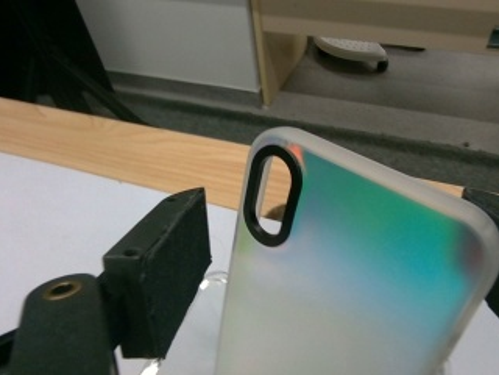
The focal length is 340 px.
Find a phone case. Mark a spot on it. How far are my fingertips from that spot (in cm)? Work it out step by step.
Where the fingertips would meet: pixel (328, 206), depth ≈ 11.2 cm
Phone case: pixel (359, 286), depth ≈ 8.0 cm
Ahead = object depth - fingertip depth = 8.0 - 11.2 = -3.2 cm
Right of the fingertips ≈ 0.5 cm
Down from the fingertips ≈ 1.7 cm
Total distance = √(ahead² + right² + down²) = √((-3.2)² + 0.5² + 1.7²) = 3.7 cm
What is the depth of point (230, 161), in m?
0.331
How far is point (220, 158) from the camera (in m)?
0.335
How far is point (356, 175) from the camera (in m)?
0.074
